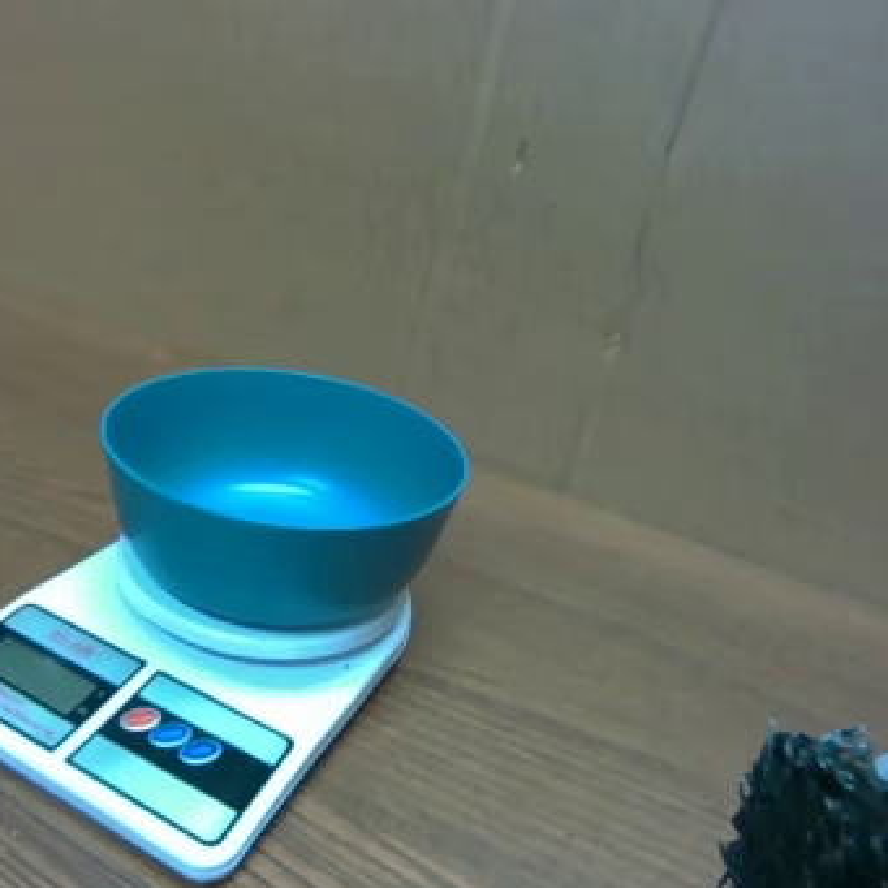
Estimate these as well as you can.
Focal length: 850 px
side-to-side offset of the scale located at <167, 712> from fingertips
In inches, please. Format: JSON Use signs: + is left.
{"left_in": 2.8}
Still short of the scale after the jaws advance 10in straight ahead? Format: JSON
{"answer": false}
What's the remaining forward stroke to the teal bowl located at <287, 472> in inches? Format: JSON
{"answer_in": 13.9}
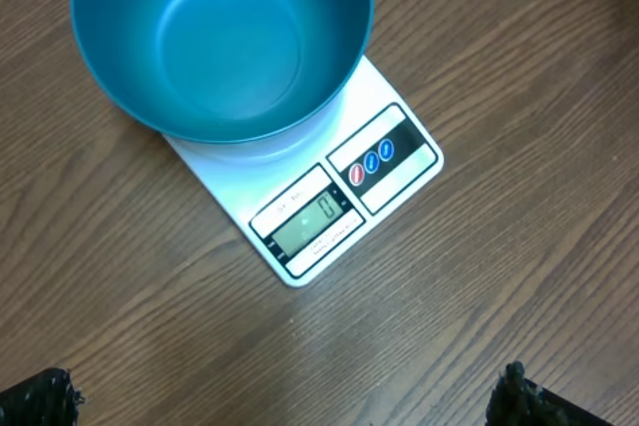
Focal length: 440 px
side-to-side offset of the scale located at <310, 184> from fingertips
In inches, please. Format: JSON Count left as positive.
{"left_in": -0.6}
Still short of the scale after the jaws advance 20in straight ahead? Format: JSON
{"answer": false}
What's the remaining forward stroke to the teal bowl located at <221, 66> in inches? Format: JSON
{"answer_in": 9.9}
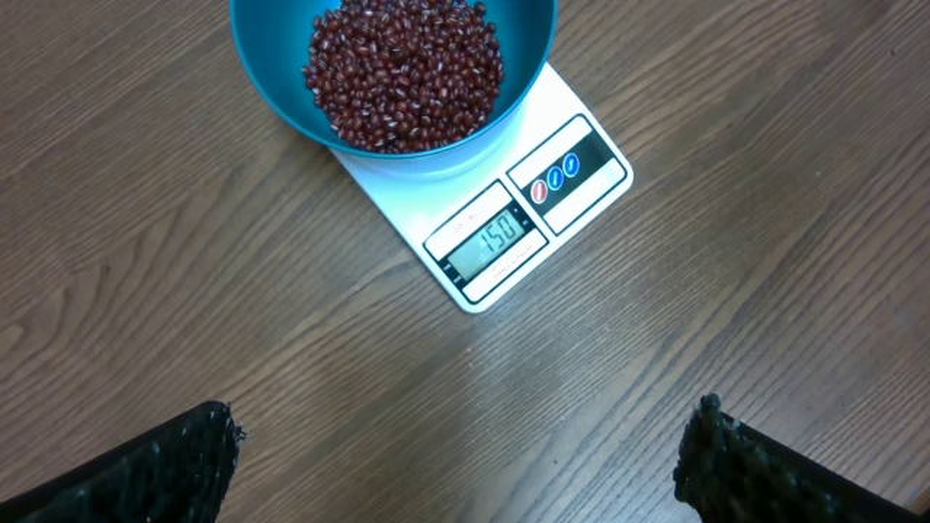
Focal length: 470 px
side-to-side offset of the teal bowl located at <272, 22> from fingertips
In inches, please. Format: JSON Count left as positive.
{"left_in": 4.3}
Still short of the teal bowl after the jaws advance 20in straight ahead? Format: JSON
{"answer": false}
What's the remaining forward stroke to the white scale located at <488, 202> in inches? Format: JSON
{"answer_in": 9.0}
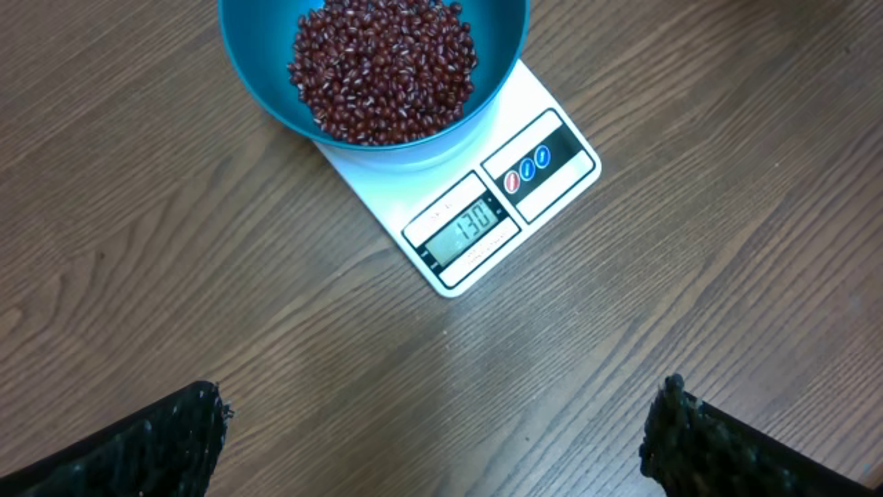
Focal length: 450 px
side-to-side offset of the teal bowl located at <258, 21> from fingertips
In inches, please. Format: JSON Count left as positive.
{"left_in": 4.3}
Still short of the display located at <473, 222> after the jaws advance 20in straight ahead? Format: JSON
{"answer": false}
What's the remaining forward stroke to the teal bowl in inches? Format: JSON
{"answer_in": 8.7}
